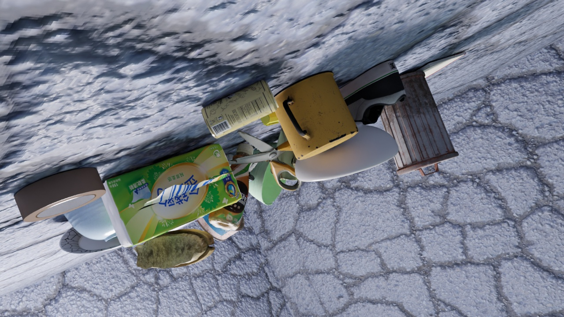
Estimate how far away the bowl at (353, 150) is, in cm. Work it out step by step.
Opposite edges: (296, 177), (391, 135)
Actual size ~ 17.4 cm
Apparent size = sqrt((391 - 296)**2 + (177 - 135)**2) = 104 px
Focal length ~ 400 px
Distance from the camera = focal length * actual size / apparent size = 400 * 17.4 / 104 = 66.9 cm
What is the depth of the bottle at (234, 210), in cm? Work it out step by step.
Opposite edges: (241, 143), (228, 230)
Actual size ~ 16.7 cm
Apparent size = sqrt((241 - 228)**2 + (230 - 143)**2) = 88 px
Distance from the camera = focal length * actual size / apparent size = 400 * 16.7 / 88 = 75.9 cm
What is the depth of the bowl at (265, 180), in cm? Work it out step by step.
Opposite edges: (265, 161), (265, 205)
Actual size ~ 10.2 cm
Apparent size = 205 - 161 = 44 px
Distance from the camera = focal length * actual size / apparent size = 400 * 10.2 / 44 = 92.7 cm
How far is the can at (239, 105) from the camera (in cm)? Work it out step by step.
Opposite edges: (206, 124), (272, 93)
Actual size ~ 8.2 cm
Apparent size = sqrt((272 - 206)**2 + (124 - 93)**2) = 73 px
Distance from the camera = focal length * actual size / apparent size = 400 * 8.2 / 73 = 44.9 cm
